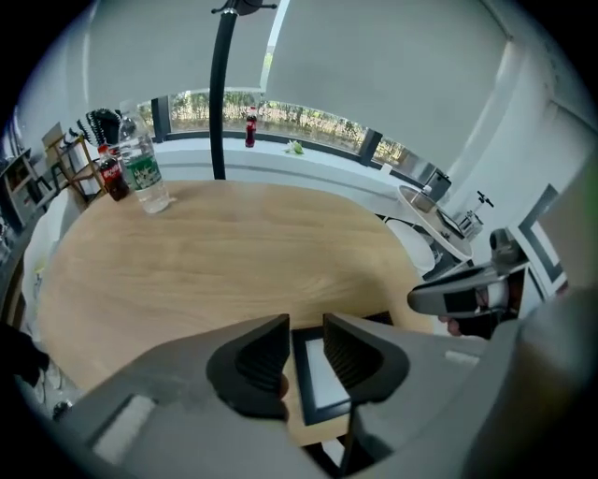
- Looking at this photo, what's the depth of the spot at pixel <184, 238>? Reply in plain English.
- The camera is separated from the spot at pixel <184, 238> by 0.188 metres.
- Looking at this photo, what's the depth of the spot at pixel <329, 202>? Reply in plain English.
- The camera is separated from the spot at pixel <329, 202> by 0.342 metres.
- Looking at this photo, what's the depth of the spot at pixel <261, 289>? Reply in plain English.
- The camera is separated from the spot at pixel <261, 289> by 0.170 metres.
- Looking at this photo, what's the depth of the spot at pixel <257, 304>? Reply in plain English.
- The camera is separated from the spot at pixel <257, 304> by 0.157 metres.
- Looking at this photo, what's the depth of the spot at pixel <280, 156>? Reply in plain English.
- The camera is separated from the spot at pixel <280, 156> by 0.723 metres.
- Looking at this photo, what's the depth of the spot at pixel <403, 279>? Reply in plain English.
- The camera is separated from the spot at pixel <403, 279> by 0.235 metres.
